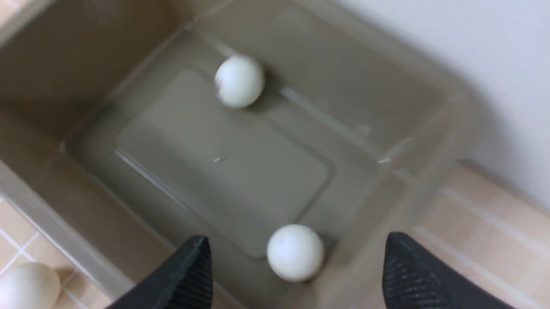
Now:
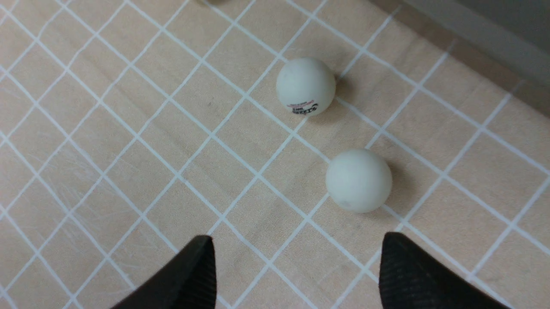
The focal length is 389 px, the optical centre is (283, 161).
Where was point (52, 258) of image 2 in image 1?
out of view
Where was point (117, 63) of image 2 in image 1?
out of view
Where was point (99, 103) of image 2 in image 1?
out of view
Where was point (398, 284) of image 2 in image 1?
on the gripper
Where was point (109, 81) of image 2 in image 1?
out of view
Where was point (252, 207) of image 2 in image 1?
out of view
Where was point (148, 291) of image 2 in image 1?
on the gripper
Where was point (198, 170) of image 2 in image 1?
out of view
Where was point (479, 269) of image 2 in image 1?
out of view
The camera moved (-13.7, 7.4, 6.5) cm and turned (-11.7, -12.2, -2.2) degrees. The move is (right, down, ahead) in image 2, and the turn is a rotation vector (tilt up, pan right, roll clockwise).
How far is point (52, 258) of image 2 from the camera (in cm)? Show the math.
In image 1: out of view, so can't triangulate
Depth by eye: about 29.8 cm
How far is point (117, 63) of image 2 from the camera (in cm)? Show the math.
In image 1: out of view, so can't triangulate
Depth by eye: about 32.6 cm
